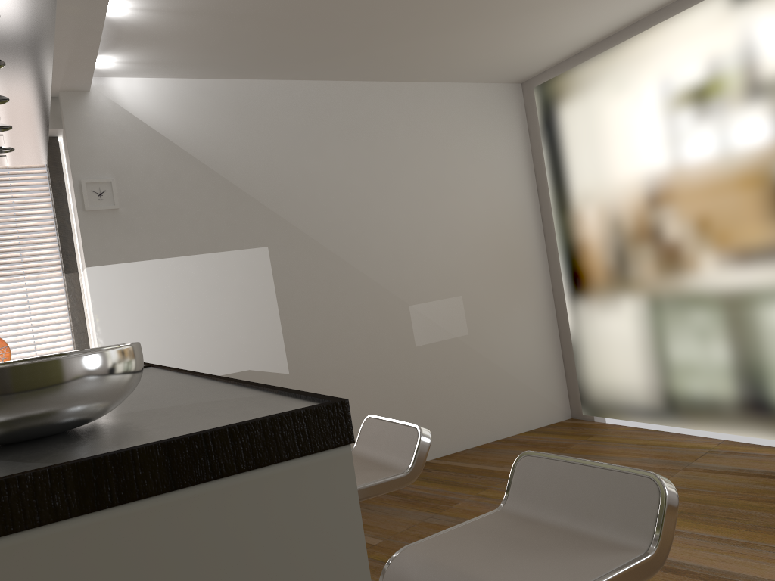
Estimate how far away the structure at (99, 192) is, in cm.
390.8
